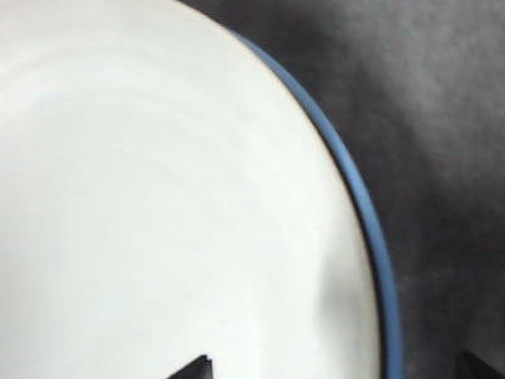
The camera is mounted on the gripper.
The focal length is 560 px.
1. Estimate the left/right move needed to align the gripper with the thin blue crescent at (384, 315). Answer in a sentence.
The off-center distance of the thin blue crescent at (384, 315) from the gripper centerline is 1.1 centimetres to the right.
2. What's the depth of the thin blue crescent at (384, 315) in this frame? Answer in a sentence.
The thin blue crescent at (384, 315) is at a depth of 12.9 centimetres.
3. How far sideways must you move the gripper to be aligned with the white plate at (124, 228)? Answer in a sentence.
Compared with the fingertips, the white plate at (124, 228) sits off to the side by 6.7 centimetres to the left.
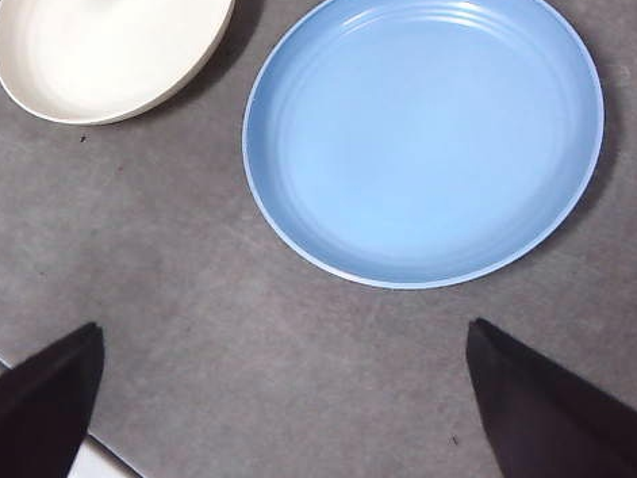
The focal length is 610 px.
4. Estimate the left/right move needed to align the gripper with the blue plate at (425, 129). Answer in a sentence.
The off-center distance of the blue plate at (425, 129) from the gripper centerline is 8.3 centimetres to the right.
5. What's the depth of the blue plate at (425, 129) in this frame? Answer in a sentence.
The blue plate at (425, 129) is at a depth of 36.3 centimetres.
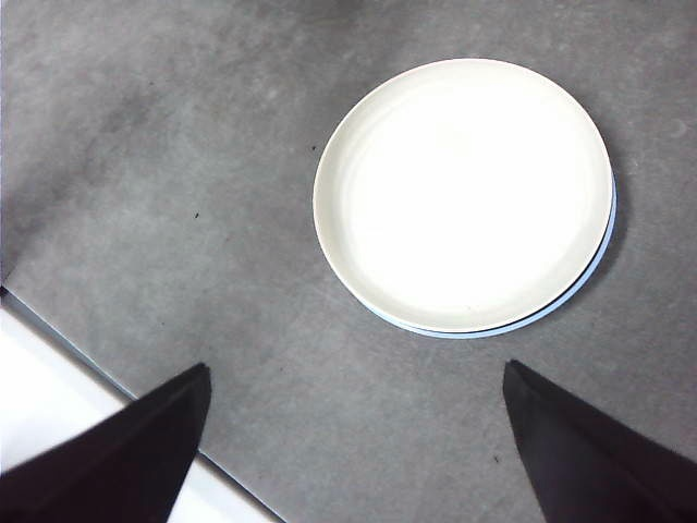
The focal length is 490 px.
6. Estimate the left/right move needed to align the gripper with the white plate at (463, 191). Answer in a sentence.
The off-center distance of the white plate at (463, 191) from the gripper centerline is 8.0 centimetres to the right.
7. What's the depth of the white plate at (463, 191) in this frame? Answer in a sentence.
The white plate at (463, 191) is at a depth of 37.0 centimetres.
